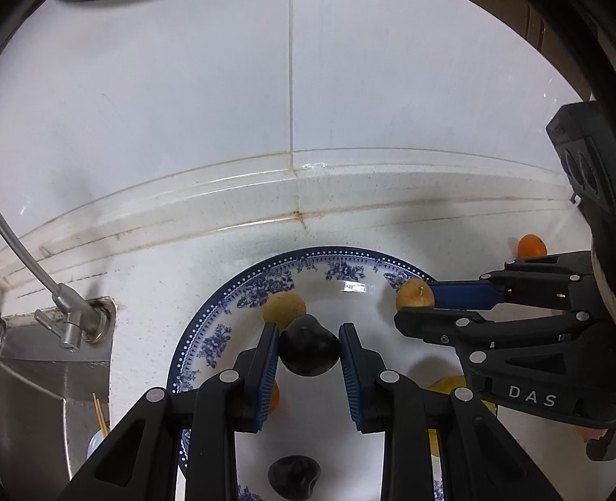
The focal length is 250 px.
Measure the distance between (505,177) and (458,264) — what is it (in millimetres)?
191

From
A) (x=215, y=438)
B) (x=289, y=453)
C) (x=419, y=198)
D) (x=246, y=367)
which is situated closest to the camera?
(x=215, y=438)

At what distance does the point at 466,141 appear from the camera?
228 mm

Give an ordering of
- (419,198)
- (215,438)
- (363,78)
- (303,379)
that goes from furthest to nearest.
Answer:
(419,198)
(363,78)
(303,379)
(215,438)

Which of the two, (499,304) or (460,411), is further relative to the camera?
(499,304)

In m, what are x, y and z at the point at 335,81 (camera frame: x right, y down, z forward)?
(0.021, -0.135, 0.164)

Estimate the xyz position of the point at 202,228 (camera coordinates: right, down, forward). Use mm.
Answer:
(-100, -22, 223)

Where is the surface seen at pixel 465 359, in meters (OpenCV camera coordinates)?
(0.064, 0.042, 0.078)

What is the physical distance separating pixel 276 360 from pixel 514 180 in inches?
15.85

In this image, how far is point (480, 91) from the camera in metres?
0.178

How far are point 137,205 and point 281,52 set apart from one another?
7.01 inches

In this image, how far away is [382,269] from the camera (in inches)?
7.34

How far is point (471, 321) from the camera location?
0.313 ft

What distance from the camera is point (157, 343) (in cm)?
15.2

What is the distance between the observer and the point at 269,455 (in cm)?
10.4

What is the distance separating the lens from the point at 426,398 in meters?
0.066

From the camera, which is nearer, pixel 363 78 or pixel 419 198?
pixel 363 78

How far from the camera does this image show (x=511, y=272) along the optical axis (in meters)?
0.114

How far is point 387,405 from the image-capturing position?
65 mm

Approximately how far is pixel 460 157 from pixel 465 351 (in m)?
0.251

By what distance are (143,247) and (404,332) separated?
244 millimetres

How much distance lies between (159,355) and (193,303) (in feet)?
0.163

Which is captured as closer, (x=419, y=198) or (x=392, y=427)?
(x=392, y=427)
